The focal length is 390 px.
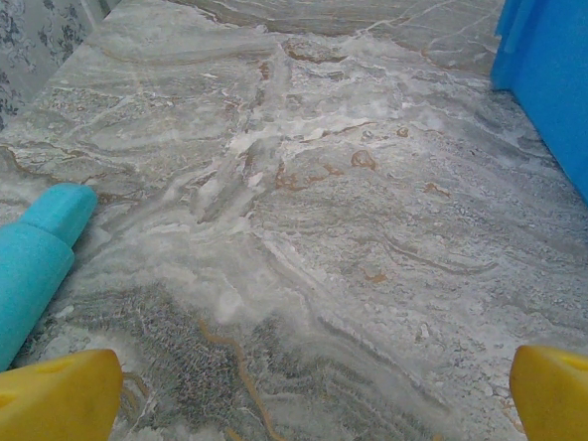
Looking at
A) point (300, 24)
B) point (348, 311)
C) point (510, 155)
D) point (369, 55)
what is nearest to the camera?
point (348, 311)

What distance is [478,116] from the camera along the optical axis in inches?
9.27

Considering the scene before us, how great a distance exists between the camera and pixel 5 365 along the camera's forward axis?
0.488 feet

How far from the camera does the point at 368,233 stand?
18.8cm

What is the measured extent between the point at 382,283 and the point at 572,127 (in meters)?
0.127

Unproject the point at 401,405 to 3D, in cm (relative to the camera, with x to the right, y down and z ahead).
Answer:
(3.9, 6.8, 14.0)

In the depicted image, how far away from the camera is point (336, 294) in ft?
0.556

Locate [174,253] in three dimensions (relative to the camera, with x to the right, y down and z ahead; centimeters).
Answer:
(-5.7, 1.6, 18.9)

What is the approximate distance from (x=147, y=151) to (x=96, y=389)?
17.7 centimetres

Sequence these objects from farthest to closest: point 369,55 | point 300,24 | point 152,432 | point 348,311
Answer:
1. point 300,24
2. point 369,55
3. point 348,311
4. point 152,432

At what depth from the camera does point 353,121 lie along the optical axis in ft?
0.792

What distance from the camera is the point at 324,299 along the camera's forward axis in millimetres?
169

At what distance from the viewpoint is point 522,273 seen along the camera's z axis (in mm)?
168

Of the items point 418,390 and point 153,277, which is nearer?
point 418,390

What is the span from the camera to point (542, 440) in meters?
0.079

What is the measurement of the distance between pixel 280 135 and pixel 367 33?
0.448 feet

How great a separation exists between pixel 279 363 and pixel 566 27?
20.7 cm

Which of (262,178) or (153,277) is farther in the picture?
(262,178)

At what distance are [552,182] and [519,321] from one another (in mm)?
87

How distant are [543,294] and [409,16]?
0.843ft

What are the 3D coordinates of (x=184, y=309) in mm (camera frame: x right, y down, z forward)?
(-48, 39, 171)

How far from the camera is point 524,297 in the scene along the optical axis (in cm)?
16.1
